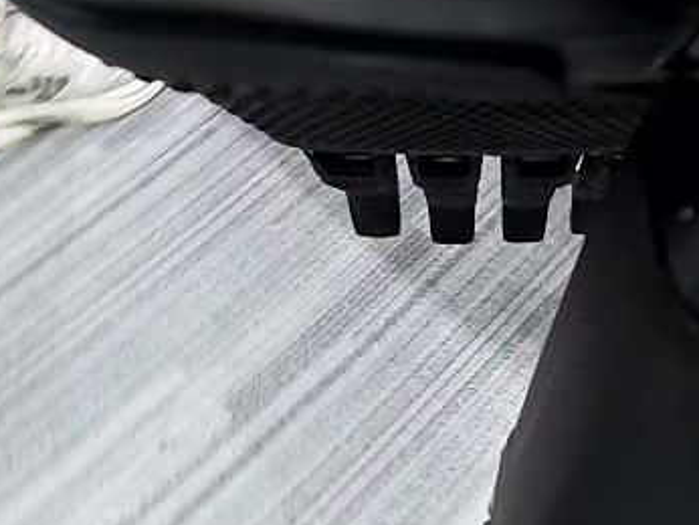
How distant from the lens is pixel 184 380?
0.67 m

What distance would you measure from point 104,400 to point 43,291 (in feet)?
0.47

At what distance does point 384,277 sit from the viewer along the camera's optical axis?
67.4 cm

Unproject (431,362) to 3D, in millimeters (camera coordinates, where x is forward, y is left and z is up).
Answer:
(625, -84, -103)

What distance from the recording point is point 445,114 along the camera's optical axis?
0.240ft

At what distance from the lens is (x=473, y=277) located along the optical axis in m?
0.66

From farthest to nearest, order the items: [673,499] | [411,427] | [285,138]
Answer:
[411,427] → [285,138] → [673,499]

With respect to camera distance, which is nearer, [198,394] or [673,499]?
[673,499]

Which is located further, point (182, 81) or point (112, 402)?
point (112, 402)

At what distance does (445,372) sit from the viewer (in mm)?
618

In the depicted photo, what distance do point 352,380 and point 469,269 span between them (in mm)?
173

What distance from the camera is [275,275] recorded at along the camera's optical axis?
0.70 meters

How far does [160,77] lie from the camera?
69mm

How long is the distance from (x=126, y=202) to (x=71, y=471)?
292 millimetres

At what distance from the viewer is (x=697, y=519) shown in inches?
2.13

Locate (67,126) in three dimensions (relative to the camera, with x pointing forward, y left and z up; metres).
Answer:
(0.826, 0.317, 0.155)

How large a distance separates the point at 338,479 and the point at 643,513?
1.863ft

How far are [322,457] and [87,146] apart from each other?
0.46 meters

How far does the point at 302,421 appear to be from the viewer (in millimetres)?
625

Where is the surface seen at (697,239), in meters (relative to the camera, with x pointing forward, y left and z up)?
(0.047, -0.029, 0.002)

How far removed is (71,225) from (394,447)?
1.433ft

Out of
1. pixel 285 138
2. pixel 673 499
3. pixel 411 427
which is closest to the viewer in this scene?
pixel 673 499

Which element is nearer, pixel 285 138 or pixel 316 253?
pixel 285 138
